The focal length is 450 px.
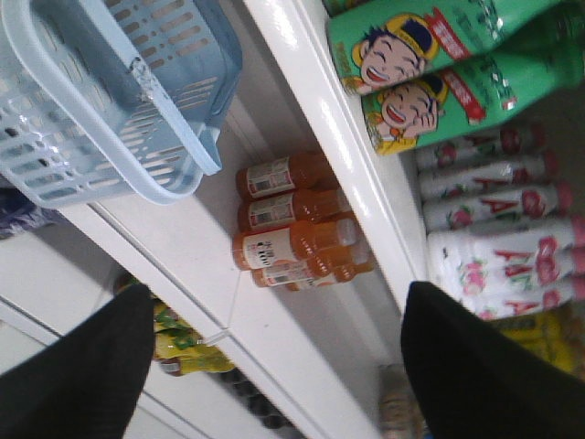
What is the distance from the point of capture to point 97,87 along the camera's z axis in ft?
1.748

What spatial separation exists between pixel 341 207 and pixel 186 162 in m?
0.330

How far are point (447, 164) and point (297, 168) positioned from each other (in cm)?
23.8

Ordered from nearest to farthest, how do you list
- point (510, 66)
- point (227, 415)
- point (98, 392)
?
1. point (98, 392)
2. point (510, 66)
3. point (227, 415)

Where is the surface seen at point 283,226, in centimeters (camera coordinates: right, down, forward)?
(0.3, 3.9, 71.4)

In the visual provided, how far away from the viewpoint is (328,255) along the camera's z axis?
2.409 ft

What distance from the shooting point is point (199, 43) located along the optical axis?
1.754ft

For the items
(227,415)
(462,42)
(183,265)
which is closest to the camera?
(462,42)

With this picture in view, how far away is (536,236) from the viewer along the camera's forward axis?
573 mm

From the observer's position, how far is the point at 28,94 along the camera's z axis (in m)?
0.317

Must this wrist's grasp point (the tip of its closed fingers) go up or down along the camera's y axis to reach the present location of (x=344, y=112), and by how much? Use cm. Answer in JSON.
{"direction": "up", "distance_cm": 10.2}

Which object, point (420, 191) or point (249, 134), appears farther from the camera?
point (249, 134)

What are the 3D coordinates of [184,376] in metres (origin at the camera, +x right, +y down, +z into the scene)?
(-0.220, 0.392, 1.018)

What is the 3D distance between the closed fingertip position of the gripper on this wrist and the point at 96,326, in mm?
48

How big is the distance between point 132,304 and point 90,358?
2.2cm

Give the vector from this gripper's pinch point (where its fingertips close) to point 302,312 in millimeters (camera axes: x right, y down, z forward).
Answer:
(42, 204, 838)

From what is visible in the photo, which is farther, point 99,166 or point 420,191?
point 420,191

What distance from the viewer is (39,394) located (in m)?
0.068

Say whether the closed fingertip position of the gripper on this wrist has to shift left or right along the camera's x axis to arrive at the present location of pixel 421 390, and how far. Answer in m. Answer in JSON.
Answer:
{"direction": "right", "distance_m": 0.033}

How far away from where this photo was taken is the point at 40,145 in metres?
0.358

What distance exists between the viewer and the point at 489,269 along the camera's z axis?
1.996 feet

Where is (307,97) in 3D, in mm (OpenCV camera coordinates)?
(19, -80, 342)

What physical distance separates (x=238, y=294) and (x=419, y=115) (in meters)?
0.457

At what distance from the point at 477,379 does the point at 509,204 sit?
60.0 centimetres

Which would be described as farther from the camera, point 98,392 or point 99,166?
point 99,166

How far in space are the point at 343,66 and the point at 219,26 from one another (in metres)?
0.236

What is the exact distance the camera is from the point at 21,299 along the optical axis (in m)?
0.726
